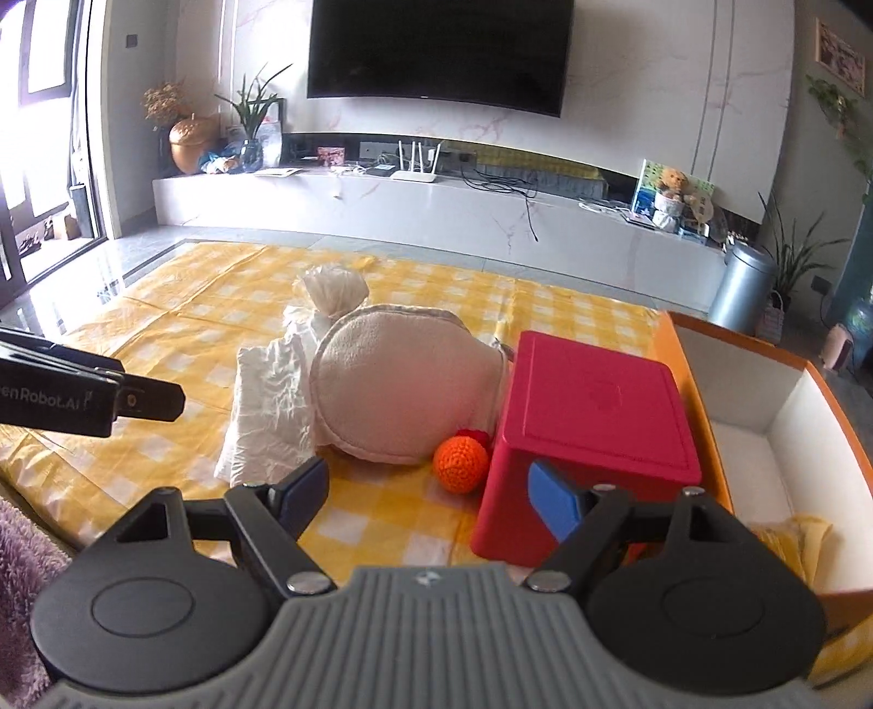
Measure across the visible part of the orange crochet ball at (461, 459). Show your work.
True span ≈ 4.2 cm
Endpoints: (452, 494), (467, 437)
Apparent span = √((467 − 452)² + (494 − 437)²) = 59 px
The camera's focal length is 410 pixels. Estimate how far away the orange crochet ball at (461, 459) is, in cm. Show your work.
Depth = focal length × true span / apparent span = 410 × 4.2 / 59 = 29.2 cm
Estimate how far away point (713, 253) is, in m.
1.471
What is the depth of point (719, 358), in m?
0.351
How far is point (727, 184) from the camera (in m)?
1.452
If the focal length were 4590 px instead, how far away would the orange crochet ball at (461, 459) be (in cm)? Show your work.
Depth = focal length × true span / apparent span = 4590 × 4.2 / 59 = 326.7 cm
